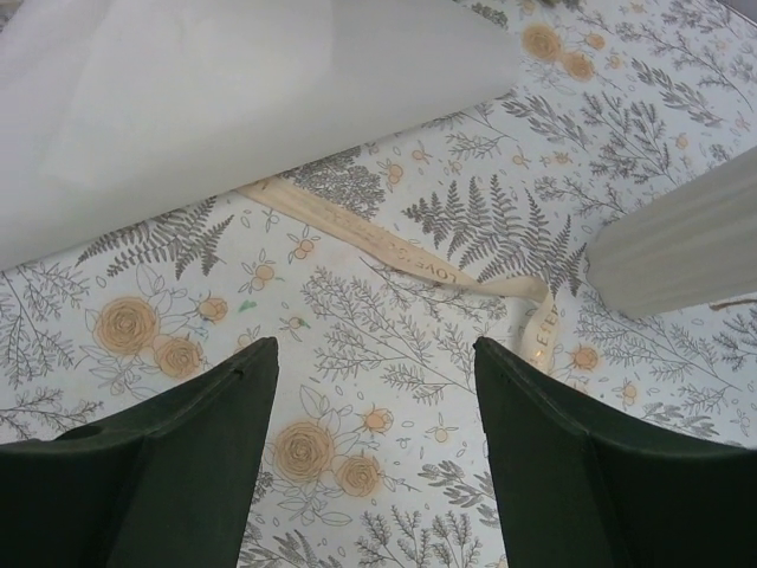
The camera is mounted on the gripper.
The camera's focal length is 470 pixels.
If the gripper closed right now aiming at the white ribbed ceramic vase at column 681, row 251, on which side of the white ribbed ceramic vase at column 681, row 251, from the camera's view, would the gripper close, right or left?

left

Measuring sideways from the white ribbed ceramic vase at column 681, row 251, which edge of the frame, right or left, could a ruler reach in the shortest distance?

right

Which way should the white wrapping paper at column 146, row 107 slide to get closer to the centre of the photo, right or left?

right

